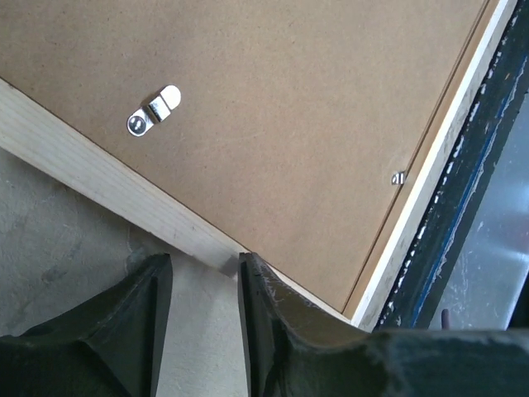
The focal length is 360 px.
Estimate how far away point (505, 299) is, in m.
0.63
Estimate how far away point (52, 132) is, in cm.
9.6
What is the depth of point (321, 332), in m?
0.07
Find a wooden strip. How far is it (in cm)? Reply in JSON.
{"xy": [364, 309], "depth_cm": 24.2}
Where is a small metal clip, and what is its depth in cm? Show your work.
Position in the image: (154, 112)
Edges: (129, 132), (179, 91)
Size in pixels = √((179 − 129)² + (132 − 91)²) = 65 px
Real size ≈ 2.4 cm
Distance = focal length × real size ÷ size in pixels = 360 × 2.4 ÷ 65 = 13.3 cm
